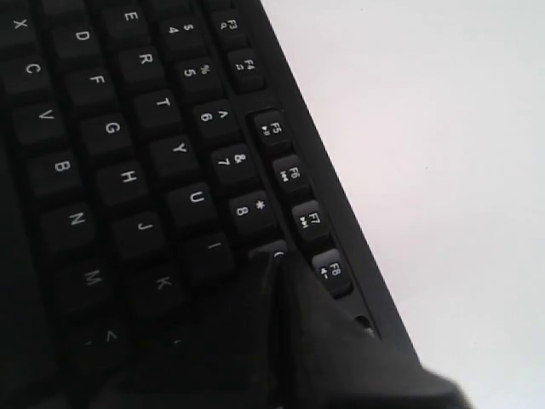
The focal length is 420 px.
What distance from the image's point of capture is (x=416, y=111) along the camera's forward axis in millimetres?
213

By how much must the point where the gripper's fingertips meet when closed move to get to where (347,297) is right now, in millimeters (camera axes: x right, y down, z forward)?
(25, 6, 30)

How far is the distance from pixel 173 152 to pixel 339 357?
0.339ft

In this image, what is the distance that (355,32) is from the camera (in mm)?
218

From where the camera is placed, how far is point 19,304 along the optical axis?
12.5 cm

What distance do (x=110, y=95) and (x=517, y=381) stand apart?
0.201 metres

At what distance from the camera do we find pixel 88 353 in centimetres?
12.5

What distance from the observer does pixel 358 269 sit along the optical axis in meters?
0.154

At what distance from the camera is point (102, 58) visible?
15.7cm

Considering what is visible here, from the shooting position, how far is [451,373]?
174 mm

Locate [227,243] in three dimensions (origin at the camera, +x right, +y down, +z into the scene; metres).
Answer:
(-0.015, 0.019, 0.144)

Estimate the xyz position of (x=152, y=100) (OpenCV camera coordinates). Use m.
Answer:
(-0.044, -0.032, 0.154)

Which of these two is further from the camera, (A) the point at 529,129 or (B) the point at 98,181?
(A) the point at 529,129

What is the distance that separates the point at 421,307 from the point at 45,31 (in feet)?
0.603

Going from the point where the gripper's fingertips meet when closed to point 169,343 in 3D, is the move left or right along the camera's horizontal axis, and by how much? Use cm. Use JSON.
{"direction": "left", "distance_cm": 3.3}

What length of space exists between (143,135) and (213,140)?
2.5cm

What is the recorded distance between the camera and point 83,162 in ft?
0.469

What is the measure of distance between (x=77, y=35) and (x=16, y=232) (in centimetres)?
7.4

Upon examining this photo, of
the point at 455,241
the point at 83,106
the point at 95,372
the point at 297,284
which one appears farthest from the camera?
the point at 455,241

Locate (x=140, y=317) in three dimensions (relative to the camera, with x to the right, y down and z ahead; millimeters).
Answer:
(-41, 40, 131)

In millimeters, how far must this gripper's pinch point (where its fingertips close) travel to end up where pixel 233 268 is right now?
27

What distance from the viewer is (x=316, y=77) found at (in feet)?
0.669

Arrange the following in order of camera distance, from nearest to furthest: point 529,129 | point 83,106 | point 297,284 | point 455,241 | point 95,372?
point 297,284 < point 95,372 < point 83,106 < point 455,241 < point 529,129

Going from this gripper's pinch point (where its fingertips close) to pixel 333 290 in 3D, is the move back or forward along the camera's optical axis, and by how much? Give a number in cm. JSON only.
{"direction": "forward", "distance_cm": 2.7}

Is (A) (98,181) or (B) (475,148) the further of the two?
(B) (475,148)

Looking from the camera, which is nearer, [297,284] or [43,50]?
[297,284]
